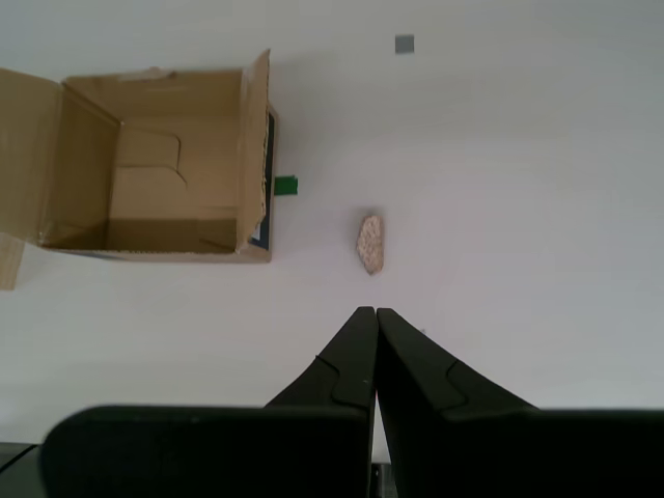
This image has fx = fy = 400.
how far away is the surface at (x=569, y=20) from the camera in this shot roughly 505 millimeters
How far away does the surface at (x=241, y=55) sit from the point where this was shot? roughly 557 millimeters
Could you estimate how far the surface at (x=350, y=309) is from the camera? roughly 492 millimeters
What distance separates the surface at (x=20, y=337) from the camera? roughly 549 millimeters
Say the depth of the surface at (x=510, y=151). roughly 492 millimeters
I want to know how far the surface at (x=313, y=248) is from the camera. roughly 510 millimeters
